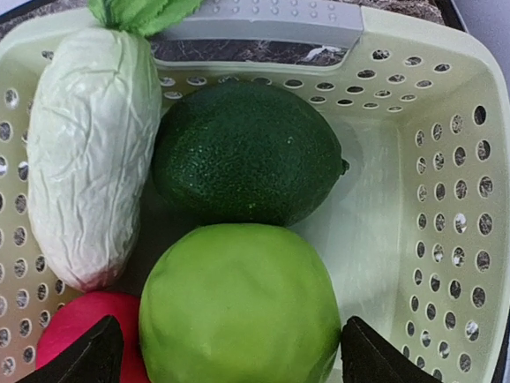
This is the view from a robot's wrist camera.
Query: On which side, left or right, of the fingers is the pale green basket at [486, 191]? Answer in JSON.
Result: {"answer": "right"}
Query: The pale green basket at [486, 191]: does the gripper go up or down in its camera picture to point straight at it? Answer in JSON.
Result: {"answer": "up"}
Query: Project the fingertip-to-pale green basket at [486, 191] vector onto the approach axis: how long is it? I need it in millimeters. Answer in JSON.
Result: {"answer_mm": 19}
